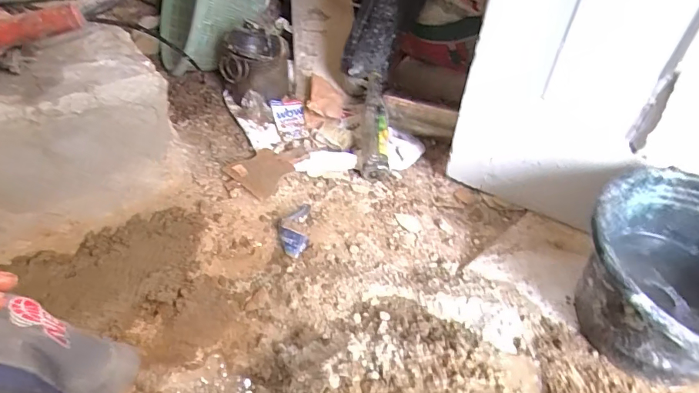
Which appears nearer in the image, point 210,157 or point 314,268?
point 314,268

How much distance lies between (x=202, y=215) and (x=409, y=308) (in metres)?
0.429

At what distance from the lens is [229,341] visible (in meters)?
0.669

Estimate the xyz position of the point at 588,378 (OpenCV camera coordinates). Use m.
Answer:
(0.329, 0.251, 0.605)

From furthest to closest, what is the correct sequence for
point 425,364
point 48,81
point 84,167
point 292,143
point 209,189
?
1. point 292,143
2. point 209,189
3. point 84,167
4. point 48,81
5. point 425,364

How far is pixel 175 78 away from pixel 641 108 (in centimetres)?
107.7

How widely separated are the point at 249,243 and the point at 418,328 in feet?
1.115

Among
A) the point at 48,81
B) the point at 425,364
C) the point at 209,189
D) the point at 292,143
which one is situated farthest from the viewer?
the point at 292,143

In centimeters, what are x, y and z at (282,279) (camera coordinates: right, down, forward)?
(-11.0, 13.6, 72.0)

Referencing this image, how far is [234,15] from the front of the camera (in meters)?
1.121

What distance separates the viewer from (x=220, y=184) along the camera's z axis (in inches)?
35.02

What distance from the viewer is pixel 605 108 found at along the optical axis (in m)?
0.679

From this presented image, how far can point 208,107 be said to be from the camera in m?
1.126

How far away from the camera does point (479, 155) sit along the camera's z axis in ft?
2.739

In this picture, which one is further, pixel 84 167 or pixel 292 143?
pixel 292 143

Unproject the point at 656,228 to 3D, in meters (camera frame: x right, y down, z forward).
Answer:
(0.476, 0.049, 0.680)

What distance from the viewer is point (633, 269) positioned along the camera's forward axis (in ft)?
2.252

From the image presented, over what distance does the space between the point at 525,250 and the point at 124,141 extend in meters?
0.724

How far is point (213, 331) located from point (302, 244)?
202 mm

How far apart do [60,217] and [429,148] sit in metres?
0.732

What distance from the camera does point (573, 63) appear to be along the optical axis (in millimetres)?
655

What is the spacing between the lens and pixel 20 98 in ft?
2.044

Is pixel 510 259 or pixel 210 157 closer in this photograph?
pixel 510 259
